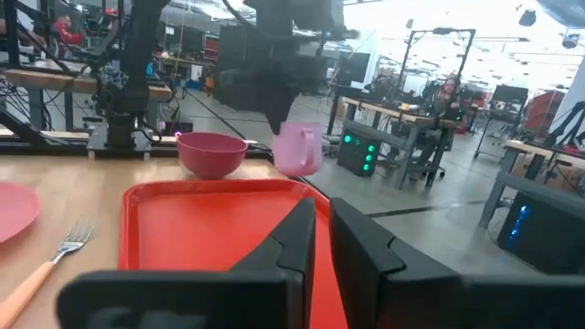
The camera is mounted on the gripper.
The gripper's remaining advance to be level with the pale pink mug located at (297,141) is 0.380 m.
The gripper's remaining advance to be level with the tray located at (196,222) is 0.306 m.
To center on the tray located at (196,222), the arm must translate left.
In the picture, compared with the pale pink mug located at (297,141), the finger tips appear lower.
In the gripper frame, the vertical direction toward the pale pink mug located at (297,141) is down.
